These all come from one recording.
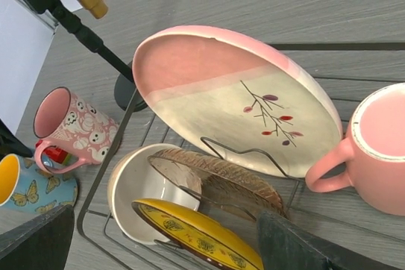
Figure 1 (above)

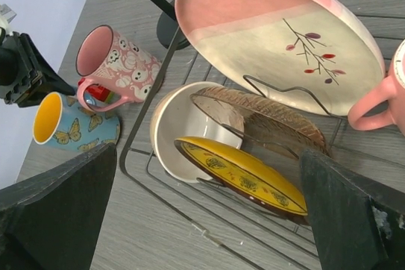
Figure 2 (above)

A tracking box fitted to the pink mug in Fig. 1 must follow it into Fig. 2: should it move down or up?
Up
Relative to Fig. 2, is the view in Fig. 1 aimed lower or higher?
Higher
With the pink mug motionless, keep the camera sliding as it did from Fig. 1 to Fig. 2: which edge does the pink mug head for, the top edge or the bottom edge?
The top edge
